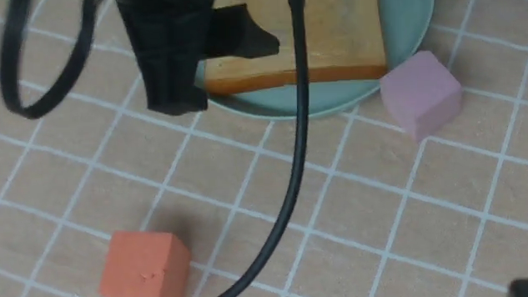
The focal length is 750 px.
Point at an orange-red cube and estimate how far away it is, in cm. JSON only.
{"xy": [144, 274], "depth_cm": 41.0}
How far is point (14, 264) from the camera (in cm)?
45.9
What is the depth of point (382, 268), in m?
0.44
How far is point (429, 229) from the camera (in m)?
0.45
